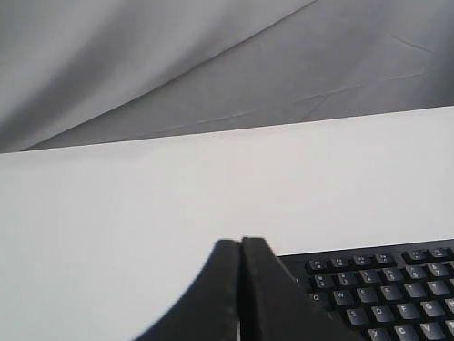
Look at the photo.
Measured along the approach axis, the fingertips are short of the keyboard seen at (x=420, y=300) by eighteen centimetres.
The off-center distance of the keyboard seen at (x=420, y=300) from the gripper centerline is fourteen centimetres to the right.
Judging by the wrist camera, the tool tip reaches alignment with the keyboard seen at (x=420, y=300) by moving down.
